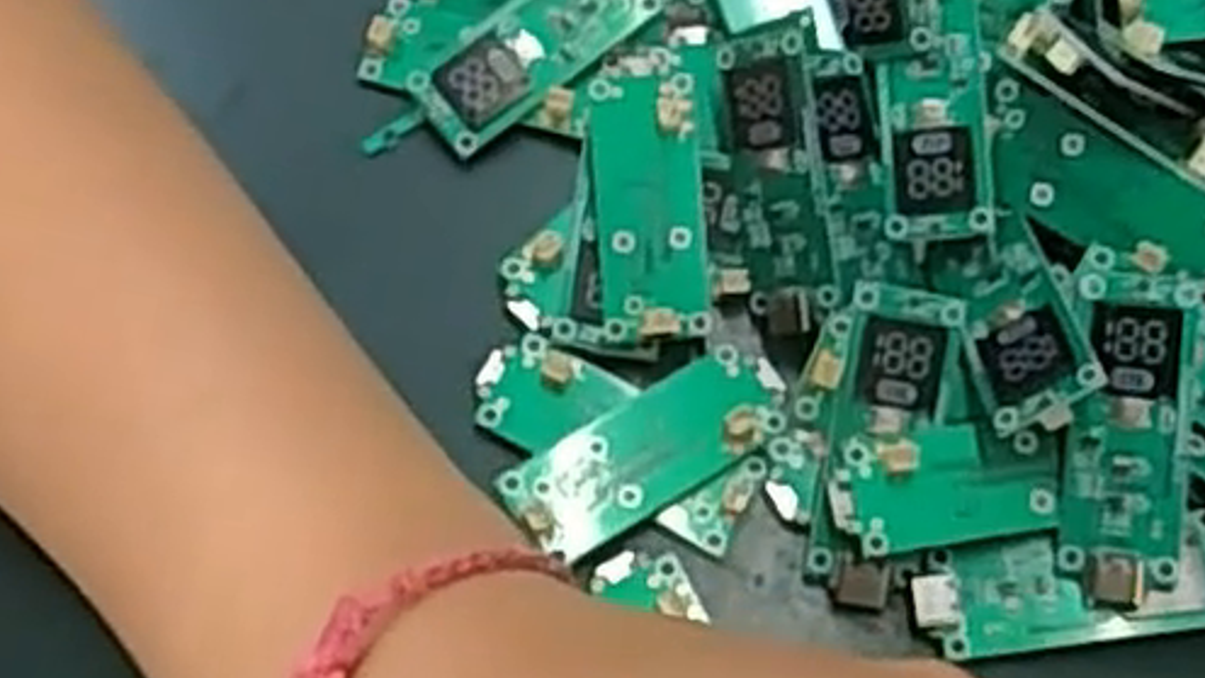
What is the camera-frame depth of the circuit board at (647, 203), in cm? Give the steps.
Edge pixels: (640, 67), (665, 340)
Real span across the view ≈ 4.8 cm
Apparent span = √((665 - 640)² + (340 - 67)²) = 274 px
Focal length ≈ 1640 px
Distance from the camera = focal length × real span / apparent span = 1640 × 4.8 / 274 = 28.7 cm
